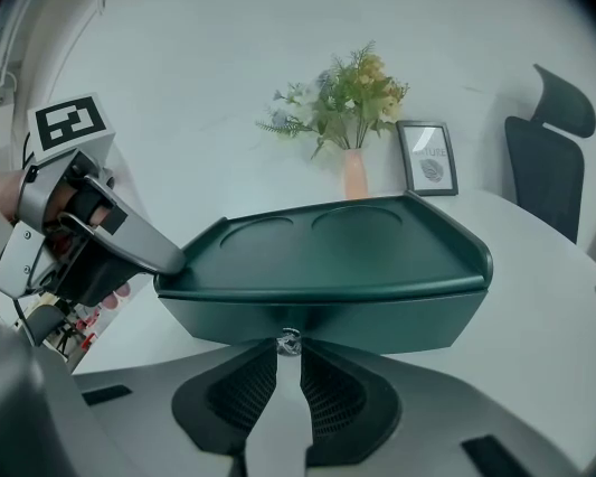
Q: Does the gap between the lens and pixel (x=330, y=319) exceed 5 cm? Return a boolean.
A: true
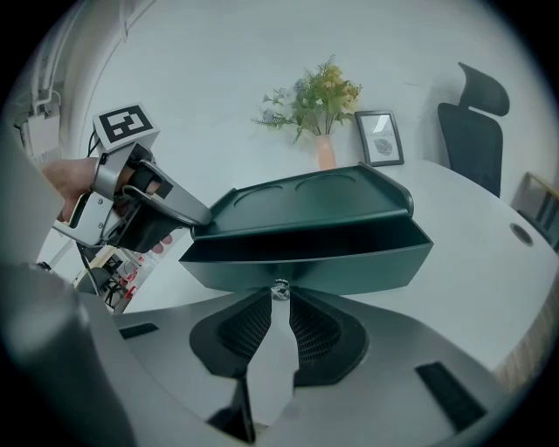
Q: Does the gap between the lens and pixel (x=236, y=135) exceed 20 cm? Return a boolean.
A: true
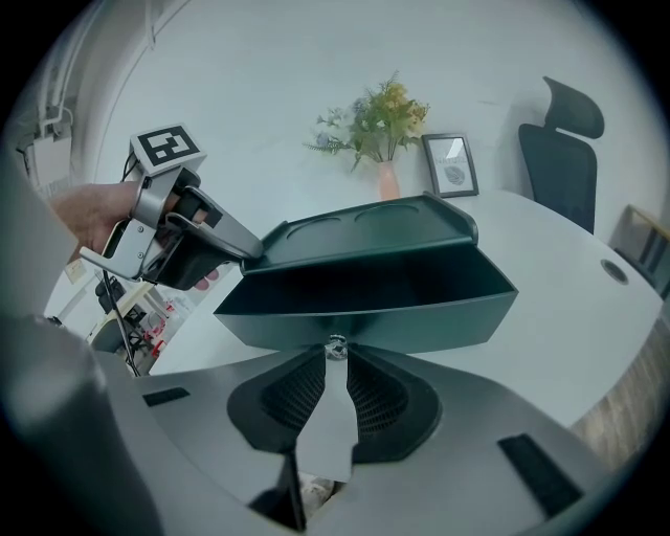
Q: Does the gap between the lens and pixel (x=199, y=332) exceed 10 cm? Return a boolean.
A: true
